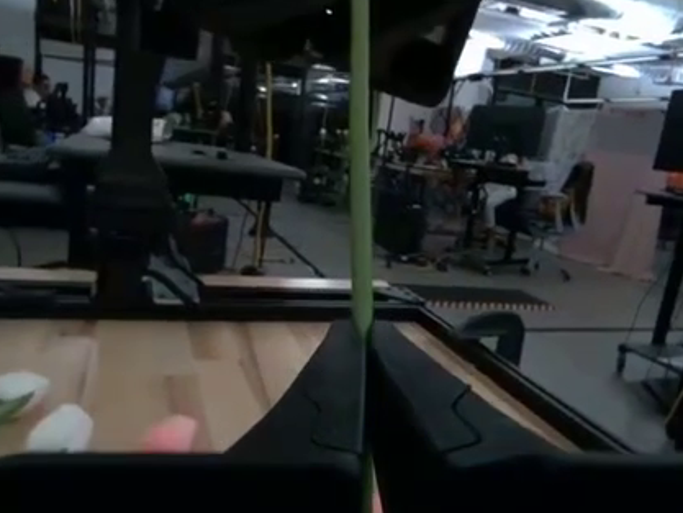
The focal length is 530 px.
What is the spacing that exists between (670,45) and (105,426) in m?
6.13

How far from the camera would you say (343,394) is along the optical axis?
7.3 cm

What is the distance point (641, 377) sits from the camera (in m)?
2.82

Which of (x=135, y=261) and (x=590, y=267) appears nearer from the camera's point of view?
(x=135, y=261)

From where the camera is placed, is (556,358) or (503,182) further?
(503,182)

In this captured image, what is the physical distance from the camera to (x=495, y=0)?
5.14 m

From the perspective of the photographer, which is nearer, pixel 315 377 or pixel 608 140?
pixel 315 377

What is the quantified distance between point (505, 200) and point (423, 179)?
29.69 inches

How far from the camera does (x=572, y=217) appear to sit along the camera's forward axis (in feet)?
15.62

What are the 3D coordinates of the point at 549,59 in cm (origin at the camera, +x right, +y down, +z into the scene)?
(205.3, -194.7, 534.1)

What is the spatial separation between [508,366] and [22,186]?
2.694ft

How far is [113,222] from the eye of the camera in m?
0.54

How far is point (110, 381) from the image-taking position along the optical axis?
43.4 centimetres

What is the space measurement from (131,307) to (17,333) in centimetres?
11.2

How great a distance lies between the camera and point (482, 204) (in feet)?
16.05

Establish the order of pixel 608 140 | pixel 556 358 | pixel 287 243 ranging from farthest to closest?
pixel 608 140, pixel 287 243, pixel 556 358

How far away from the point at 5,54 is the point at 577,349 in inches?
199.78

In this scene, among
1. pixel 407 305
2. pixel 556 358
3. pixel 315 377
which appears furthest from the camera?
pixel 556 358

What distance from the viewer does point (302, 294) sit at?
697mm

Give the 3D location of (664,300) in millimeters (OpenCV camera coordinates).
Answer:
(1758, 242, 2981)

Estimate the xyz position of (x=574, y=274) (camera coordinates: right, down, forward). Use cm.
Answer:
(209.6, 16.3, 491.2)

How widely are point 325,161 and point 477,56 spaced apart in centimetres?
186.8

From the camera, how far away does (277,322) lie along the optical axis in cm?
62.0
